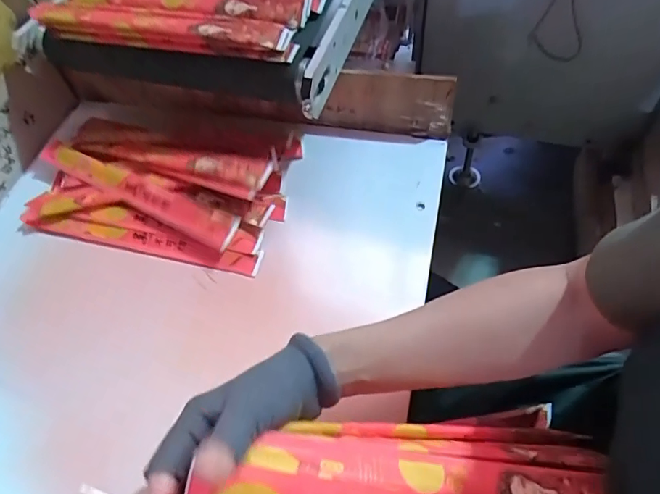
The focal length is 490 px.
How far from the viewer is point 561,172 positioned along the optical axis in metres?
1.37

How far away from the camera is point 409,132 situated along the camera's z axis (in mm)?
577

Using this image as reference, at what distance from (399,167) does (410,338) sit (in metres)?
0.30

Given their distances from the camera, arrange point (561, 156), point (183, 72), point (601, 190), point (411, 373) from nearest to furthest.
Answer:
point (411, 373)
point (183, 72)
point (601, 190)
point (561, 156)

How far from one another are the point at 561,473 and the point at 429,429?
88 millimetres

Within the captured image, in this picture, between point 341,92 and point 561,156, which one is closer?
point 341,92

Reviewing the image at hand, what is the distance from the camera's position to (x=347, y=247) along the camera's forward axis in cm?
71.4

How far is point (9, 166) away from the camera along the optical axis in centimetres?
57.2

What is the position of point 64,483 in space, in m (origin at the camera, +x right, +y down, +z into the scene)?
(-0.237, 0.211, 0.434)

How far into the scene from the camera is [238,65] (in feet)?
1.62

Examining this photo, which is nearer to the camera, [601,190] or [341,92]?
[341,92]

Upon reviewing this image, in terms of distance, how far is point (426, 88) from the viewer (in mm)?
536

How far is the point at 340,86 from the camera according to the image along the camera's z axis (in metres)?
0.56

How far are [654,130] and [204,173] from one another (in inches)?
33.79

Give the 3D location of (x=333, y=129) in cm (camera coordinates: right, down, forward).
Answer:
(0.4, -14.1, 58.2)

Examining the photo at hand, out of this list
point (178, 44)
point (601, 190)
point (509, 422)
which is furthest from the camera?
point (601, 190)

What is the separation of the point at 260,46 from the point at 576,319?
0.36 m

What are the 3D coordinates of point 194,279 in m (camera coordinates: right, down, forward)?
(-0.135, 0.033, 0.485)

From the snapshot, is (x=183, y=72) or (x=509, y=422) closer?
(x=509, y=422)

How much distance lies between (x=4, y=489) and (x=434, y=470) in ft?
1.25

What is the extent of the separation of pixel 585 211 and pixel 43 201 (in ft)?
3.13

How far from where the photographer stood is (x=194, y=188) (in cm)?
51.6

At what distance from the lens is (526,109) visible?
1.11 m
